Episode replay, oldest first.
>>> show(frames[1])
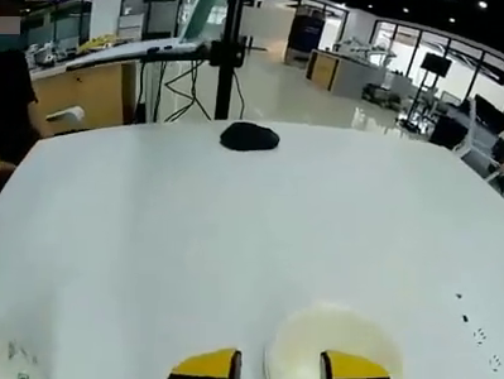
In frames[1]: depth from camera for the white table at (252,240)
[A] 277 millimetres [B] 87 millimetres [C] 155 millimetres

[A] 277 millimetres

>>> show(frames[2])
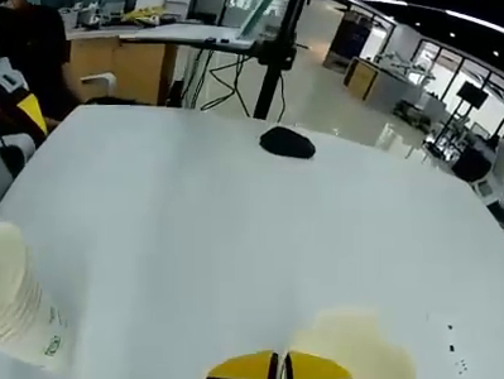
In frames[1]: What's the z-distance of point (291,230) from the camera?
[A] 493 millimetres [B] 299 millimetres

[B] 299 millimetres

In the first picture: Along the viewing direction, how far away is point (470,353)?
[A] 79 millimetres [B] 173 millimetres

[B] 173 millimetres

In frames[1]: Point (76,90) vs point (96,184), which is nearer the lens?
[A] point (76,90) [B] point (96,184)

[B] point (96,184)

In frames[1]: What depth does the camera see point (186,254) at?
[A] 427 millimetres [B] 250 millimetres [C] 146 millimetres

[B] 250 millimetres

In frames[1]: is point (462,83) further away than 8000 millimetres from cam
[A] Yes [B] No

[B] No

